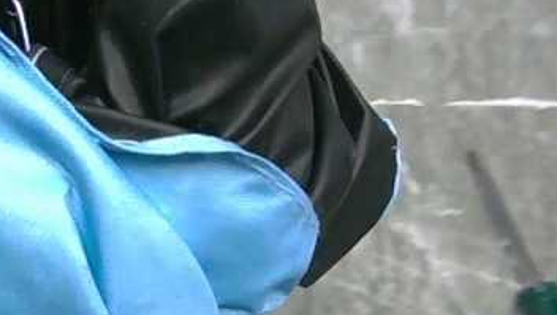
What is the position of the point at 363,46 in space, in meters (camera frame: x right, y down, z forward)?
(0.038, -0.052, 0.353)

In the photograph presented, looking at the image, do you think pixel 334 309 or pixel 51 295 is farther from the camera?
pixel 334 309

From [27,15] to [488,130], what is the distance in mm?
323

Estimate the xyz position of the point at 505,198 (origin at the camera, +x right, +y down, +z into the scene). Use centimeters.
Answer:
(11.0, 2.2, 37.1)

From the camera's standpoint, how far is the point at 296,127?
8.5 centimetres

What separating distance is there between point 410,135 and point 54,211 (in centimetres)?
30.5

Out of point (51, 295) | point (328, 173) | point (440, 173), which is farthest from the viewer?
point (440, 173)

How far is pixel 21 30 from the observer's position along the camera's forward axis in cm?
7.4

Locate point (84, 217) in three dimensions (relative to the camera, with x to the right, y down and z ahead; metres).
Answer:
(-0.019, 0.006, 0.066)

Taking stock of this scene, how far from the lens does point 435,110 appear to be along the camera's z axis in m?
0.363

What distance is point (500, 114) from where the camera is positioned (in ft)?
1.230

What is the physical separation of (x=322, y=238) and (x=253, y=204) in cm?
2.8

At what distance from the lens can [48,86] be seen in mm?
66

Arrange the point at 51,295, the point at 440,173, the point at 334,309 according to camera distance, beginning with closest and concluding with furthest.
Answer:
the point at 51,295 < the point at 334,309 < the point at 440,173

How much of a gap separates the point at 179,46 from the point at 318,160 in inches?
1.12

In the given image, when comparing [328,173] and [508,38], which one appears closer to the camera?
[328,173]

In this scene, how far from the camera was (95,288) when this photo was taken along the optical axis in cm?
6.6

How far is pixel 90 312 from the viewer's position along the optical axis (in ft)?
0.213

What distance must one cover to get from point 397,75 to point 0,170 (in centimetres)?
30.8

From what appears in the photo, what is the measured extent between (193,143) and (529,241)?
0.333m

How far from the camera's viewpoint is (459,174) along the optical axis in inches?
14.31

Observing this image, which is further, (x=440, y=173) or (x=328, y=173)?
(x=440, y=173)

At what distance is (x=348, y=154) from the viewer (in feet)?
0.334
